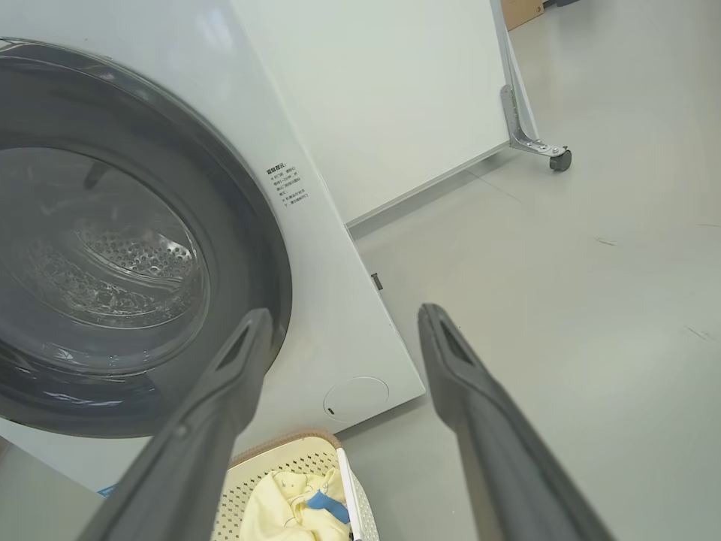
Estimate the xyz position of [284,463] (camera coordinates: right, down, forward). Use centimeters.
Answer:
(-10.7, 26.9, 51.9)

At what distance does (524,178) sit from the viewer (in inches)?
41.07

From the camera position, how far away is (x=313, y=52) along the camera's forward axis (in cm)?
86.8

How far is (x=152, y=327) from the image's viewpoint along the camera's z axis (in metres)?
0.481

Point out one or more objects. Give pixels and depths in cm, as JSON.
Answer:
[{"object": "door", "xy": [257, 248], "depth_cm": 37.7}]

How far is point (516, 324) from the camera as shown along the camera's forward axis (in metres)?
0.675

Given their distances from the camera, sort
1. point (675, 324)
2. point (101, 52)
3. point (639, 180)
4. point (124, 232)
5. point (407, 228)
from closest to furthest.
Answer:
point (101, 52) < point (124, 232) < point (675, 324) < point (639, 180) < point (407, 228)

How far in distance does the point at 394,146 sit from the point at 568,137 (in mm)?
537

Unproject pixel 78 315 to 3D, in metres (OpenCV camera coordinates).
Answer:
(-0.358, 0.057, 0.456)

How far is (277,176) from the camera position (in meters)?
0.377

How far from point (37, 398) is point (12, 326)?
93 millimetres

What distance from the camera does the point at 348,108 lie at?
949mm

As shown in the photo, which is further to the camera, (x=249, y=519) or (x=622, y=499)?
(x=249, y=519)

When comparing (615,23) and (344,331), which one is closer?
(344,331)

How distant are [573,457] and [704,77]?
124.2 cm

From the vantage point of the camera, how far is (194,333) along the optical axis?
466 millimetres

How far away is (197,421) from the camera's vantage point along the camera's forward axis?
0.230ft

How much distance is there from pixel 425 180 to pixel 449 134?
0.463 ft
